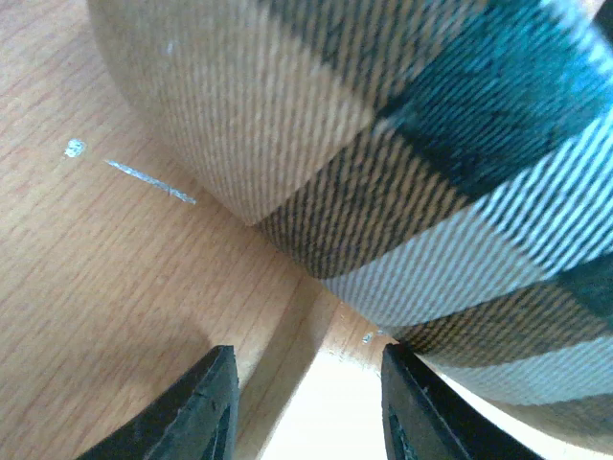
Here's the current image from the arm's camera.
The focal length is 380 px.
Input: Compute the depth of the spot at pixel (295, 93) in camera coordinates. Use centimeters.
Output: Somewhere near 5.3 centimeters.
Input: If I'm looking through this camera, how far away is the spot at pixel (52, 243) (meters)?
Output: Roughly 0.086 meters.
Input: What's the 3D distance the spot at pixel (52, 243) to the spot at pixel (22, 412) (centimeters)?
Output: About 3.6 centimeters apart.
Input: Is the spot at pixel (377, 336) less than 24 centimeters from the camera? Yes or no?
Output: yes
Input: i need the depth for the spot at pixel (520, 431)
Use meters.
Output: Close to 0.140 meters.
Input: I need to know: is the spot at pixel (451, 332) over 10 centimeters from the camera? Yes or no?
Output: no
